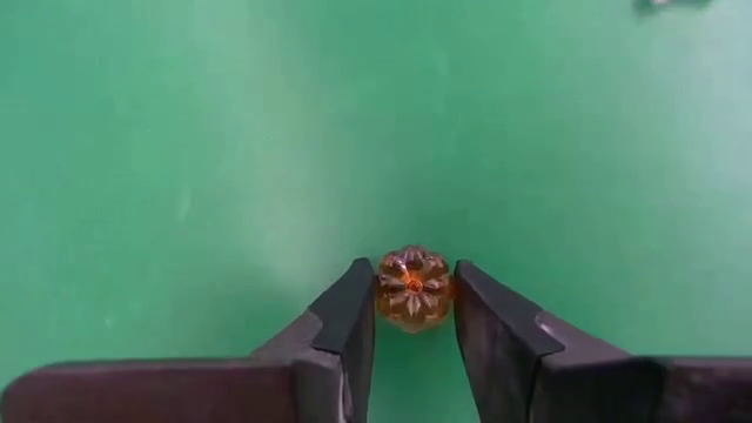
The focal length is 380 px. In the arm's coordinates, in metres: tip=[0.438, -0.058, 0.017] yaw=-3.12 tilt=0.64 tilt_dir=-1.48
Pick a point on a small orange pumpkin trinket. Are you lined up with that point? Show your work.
Small orange pumpkin trinket: pixel (414, 288)
Spot straight below the gripper: (414, 281)
Gap right in the image ≈ 0.000 m
Gap up in the image ≈ -0.003 m
Image right, in the arm's axes = (cos(yaw), sin(yaw)) = (cos(-3.12), sin(-3.12)) = (-1.000, -0.022)
Image up, in the arm's axes = (-sin(yaw), cos(yaw)) = (0.022, -1.000)
Move = gap right * image right + gap up * image up = 0.000 * (-1.000, -0.022) + (-0.003) * (0.022, -1.000) = (0.000, 0.003) m
New position = tip + move = (0.438, -0.058) + (0.000, 0.003) = (0.438, -0.055) m
Distance to move = sqrt(0.000^2 + 0.003^2) = 0.003 m
Lined up (within 0.02 m)? 0.003 < 0.02, so yes
